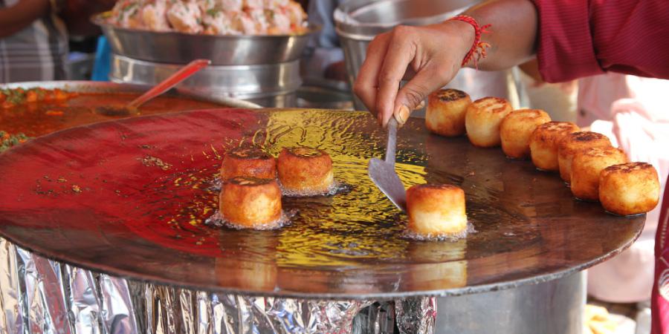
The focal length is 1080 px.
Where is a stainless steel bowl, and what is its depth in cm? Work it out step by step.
Position in the image: (204, 45)
Endpoints: (108, 38), (302, 50)
Apparent size = sqrt((302 - 108)**2 + (50 - 38)**2) = 194 px
True size ~ 29.9 cm
Distance from the camera = focal length * true size / apparent size = 1080 * 29.9 / 194 = 166.5 cm
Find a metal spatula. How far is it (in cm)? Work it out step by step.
Position in the image: (388, 171)
Endpoints: (390, 117), (395, 205)
Apparent size = sqrt((395 - 390)**2 + (205 - 117)**2) = 88 px
True size ~ 8.6 cm
Distance from the camera = focal length * true size / apparent size = 1080 * 8.6 / 88 = 105.5 cm
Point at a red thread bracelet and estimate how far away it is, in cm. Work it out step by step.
Position in the image: (477, 40)
Endpoints: (470, 16), (478, 67)
Apparent size = sqrt((478 - 470)**2 + (67 - 16)**2) = 52 px
True size ~ 5.8 cm
Distance from the camera = focal length * true size / apparent size = 1080 * 5.8 / 52 = 120.5 cm
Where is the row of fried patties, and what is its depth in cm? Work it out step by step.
Position in the image: (550, 149)
Endpoints: (430, 98), (657, 196)
Apparent size = sqrt((657 - 430)**2 + (196 - 98)**2) = 247 px
True size ~ 25.7 cm
Distance from the camera = focal length * true size / apparent size = 1080 * 25.7 / 247 = 112.4 cm
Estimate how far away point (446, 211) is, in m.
0.954
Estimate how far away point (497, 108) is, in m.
1.225
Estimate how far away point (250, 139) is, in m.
1.232
